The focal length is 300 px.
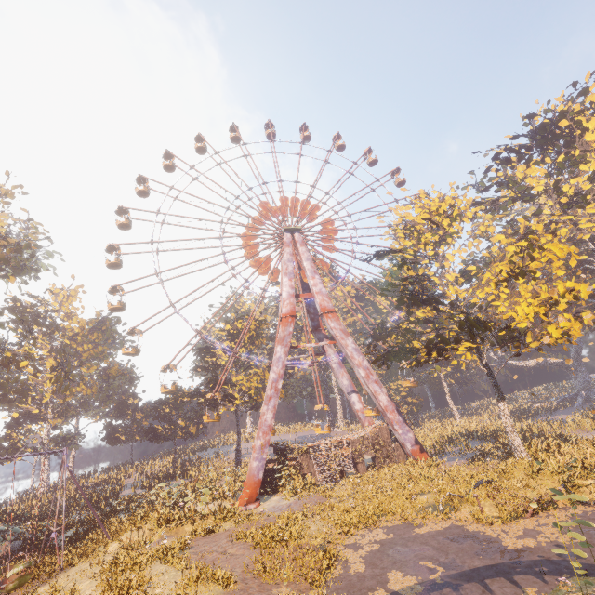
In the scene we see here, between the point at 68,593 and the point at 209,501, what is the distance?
511 inches

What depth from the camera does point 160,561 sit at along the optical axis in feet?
43.8

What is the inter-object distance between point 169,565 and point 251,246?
2966 centimetres

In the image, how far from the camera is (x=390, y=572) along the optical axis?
36.8ft

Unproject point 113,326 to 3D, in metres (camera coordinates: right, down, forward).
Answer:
(-34.66, 5.53, 56.16)

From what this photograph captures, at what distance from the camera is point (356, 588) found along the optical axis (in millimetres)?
10500

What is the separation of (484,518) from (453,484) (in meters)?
3.31

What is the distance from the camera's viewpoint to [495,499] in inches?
602

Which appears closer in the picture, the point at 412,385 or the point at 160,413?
the point at 412,385

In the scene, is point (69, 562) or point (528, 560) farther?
point (69, 562)

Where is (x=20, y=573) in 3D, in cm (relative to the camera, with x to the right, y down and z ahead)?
(-1554, 1549, 1672)

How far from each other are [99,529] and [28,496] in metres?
30.9

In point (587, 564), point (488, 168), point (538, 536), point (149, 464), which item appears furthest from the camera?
point (149, 464)

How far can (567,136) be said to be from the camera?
27.4 metres

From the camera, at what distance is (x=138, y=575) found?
12.7 m

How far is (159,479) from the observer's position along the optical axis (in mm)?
39656

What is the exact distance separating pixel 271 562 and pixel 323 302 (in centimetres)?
2248

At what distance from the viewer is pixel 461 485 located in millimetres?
17594

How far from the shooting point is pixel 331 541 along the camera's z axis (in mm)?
14430

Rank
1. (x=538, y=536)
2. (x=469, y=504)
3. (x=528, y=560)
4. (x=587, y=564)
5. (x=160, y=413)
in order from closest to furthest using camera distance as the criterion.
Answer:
(x=587, y=564) → (x=528, y=560) → (x=538, y=536) → (x=469, y=504) → (x=160, y=413)

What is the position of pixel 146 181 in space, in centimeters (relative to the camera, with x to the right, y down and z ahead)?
(-1976, -1514, 3891)

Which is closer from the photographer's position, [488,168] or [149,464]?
[488,168]

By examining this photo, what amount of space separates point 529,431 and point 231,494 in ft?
101
